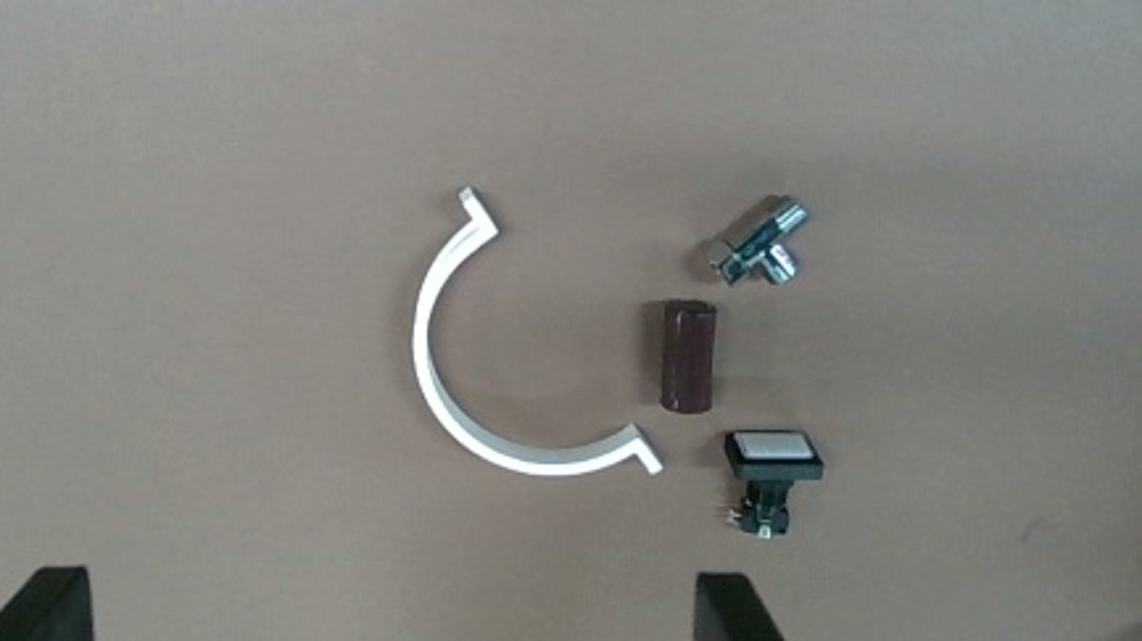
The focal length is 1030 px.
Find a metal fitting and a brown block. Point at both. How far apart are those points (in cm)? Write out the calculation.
Metal fitting: at (760, 241), depth ≈ 57.6 cm
Brown block: at (687, 354), depth ≈ 58.3 cm
Difference across the image ≈ 7.6 cm
Depth difference = 58.3 − 57.6 = 0.7 cm
Straight-line distance = √(difference across the image² + depth difference²) = √(7.6² + 0.7²) = 7.6 cm
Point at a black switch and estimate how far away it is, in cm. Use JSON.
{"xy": [768, 465], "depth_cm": 58.9}
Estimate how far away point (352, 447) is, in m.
0.620
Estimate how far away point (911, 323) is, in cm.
60.5
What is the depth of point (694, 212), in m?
0.590
